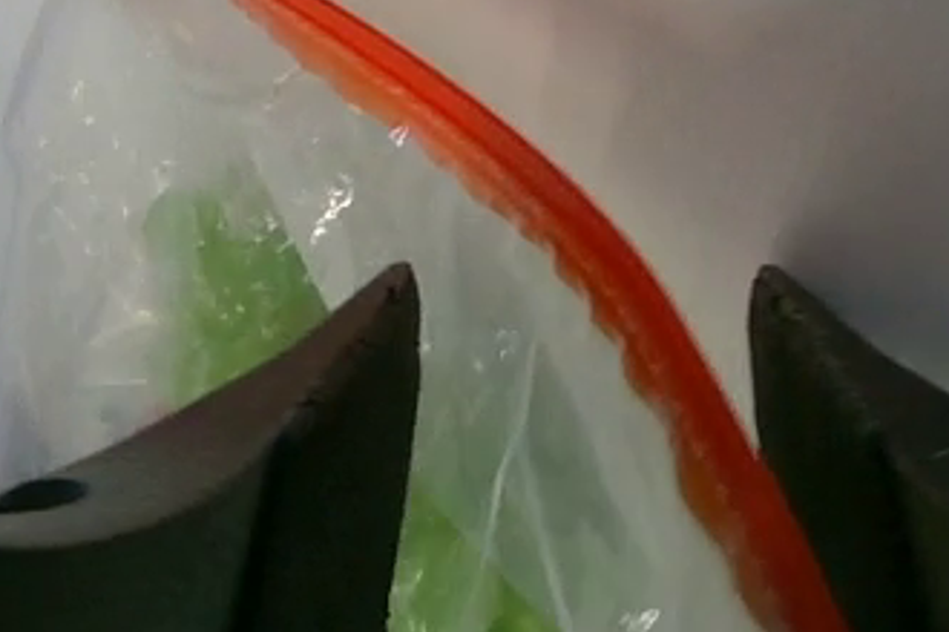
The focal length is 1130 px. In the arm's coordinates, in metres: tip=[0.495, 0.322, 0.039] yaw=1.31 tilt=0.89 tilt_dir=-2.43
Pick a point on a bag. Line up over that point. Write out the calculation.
Bag: pixel (639, 555)
Spot straight below the gripper: (581, 328)
Error right in the picture ~ 0.014 m
Error up in the picture ~ -0.027 m
Picture right, in the arm's axes = (cos(yaw), sin(yaw)) = (cos(1.31), sin(1.31)) = (0.258, 0.966)
Picture up, in the arm's axes = (-sin(yaw), cos(yaw)) = (-0.966, 0.258)
Move = error right * picture right + error up * picture up = 0.014 * (0.258, 0.966) + (-0.027) * (-0.966, 0.258) = (0.030, 0.007) m
Goal = tip + move = (0.495, 0.322) + (0.030, 0.007) = (0.525, 0.329) m
Distance to move = sqrt(0.030**2 + 0.007**2) = 0.031 m
Lined up before moving (within 0.02 m)? 0.031 >= 0.02, so no
